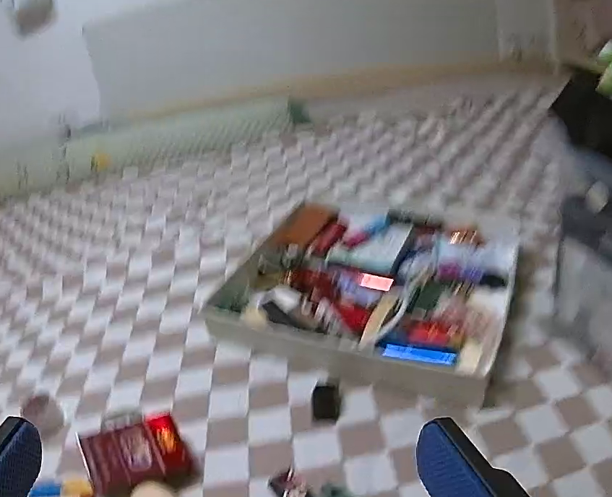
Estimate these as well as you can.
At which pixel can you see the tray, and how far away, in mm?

x=343, y=355, 399mm

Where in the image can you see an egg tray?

There isn't an egg tray in this view.

